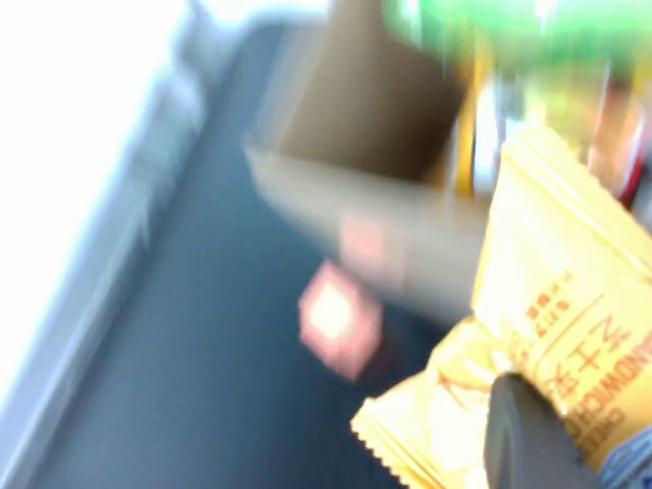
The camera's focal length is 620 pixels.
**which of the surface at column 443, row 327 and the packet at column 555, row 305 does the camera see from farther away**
the surface at column 443, row 327

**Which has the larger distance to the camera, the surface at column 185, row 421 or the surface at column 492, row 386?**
the surface at column 185, row 421

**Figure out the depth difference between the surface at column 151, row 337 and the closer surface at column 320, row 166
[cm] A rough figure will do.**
15 centimeters

